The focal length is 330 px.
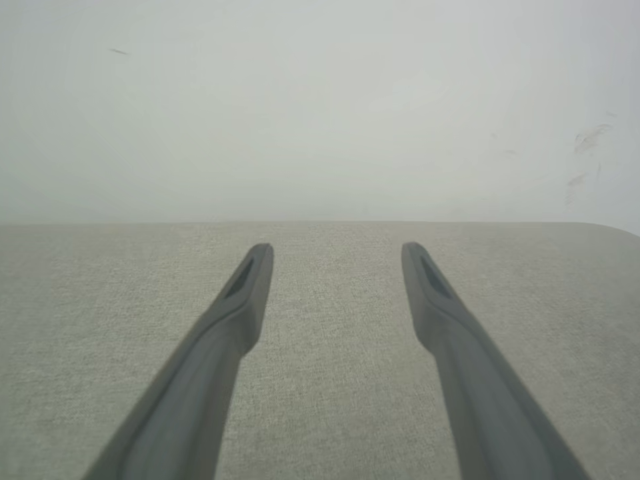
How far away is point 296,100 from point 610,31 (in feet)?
1.829

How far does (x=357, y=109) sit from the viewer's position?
19.91 inches

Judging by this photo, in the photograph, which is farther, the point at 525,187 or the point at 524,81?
the point at 525,187

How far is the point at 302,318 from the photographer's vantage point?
10.41 inches

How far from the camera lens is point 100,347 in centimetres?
22.9

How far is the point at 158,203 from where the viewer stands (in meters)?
0.539

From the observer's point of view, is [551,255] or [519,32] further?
[519,32]

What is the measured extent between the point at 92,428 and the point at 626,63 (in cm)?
88.1

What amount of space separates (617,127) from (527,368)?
2.177 feet

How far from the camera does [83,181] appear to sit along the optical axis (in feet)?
1.649

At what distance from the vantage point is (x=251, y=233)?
38.5 cm

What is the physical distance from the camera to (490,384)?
0.059 metres

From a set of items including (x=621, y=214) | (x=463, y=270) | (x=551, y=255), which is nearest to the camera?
(x=463, y=270)

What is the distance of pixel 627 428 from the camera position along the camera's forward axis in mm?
202

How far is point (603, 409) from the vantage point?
0.213m

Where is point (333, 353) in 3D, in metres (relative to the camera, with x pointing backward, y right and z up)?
(-0.239, 0.010, -0.081)

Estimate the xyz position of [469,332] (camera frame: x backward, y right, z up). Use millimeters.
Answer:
(-69, 32, -20)

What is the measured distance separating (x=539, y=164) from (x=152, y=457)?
0.755 meters

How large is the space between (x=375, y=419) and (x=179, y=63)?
0.473 meters

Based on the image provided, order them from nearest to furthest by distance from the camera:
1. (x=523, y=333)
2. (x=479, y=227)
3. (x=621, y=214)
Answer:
1. (x=523, y=333)
2. (x=479, y=227)
3. (x=621, y=214)

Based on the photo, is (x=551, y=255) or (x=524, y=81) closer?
(x=551, y=255)

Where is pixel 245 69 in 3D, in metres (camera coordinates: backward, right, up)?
(-0.454, -0.103, 0.237)

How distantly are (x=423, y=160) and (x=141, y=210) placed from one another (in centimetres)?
47.8
